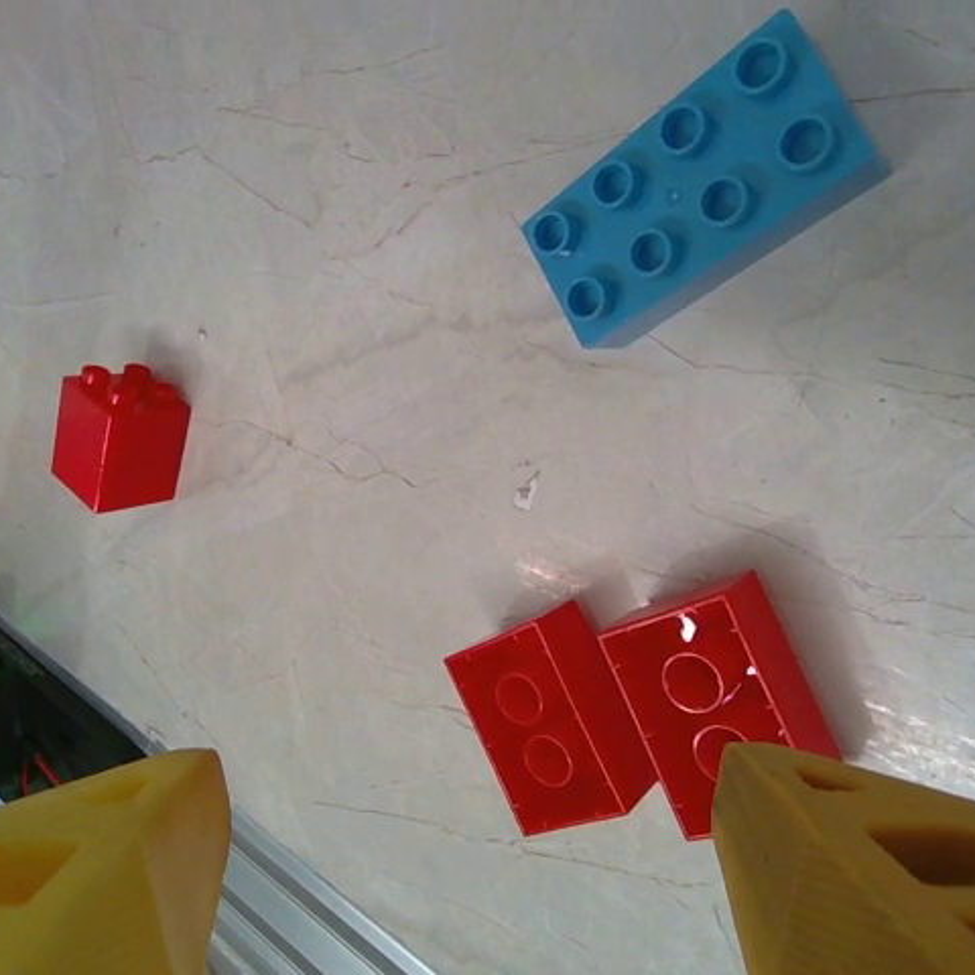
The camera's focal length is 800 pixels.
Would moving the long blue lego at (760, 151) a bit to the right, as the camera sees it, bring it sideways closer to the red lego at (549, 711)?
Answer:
no
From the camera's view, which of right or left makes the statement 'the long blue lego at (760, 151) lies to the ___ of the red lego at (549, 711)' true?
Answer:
right
